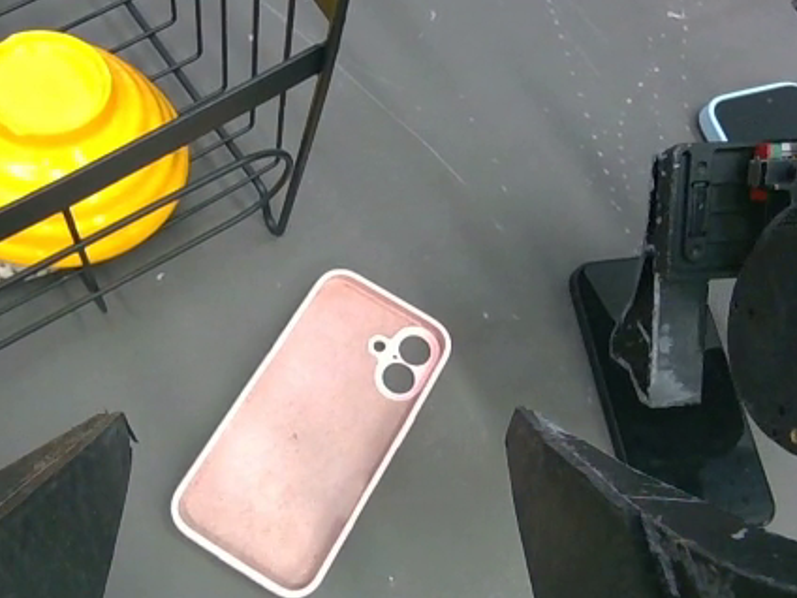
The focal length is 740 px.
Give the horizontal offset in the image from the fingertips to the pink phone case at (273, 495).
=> Left 1.9 cm.
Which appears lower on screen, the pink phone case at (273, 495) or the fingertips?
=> The pink phone case at (273, 495).
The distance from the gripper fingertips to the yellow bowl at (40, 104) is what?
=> Approximately 22.5 cm.
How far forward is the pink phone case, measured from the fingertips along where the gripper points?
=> Approximately 8.1 cm.
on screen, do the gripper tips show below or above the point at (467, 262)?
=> Below.
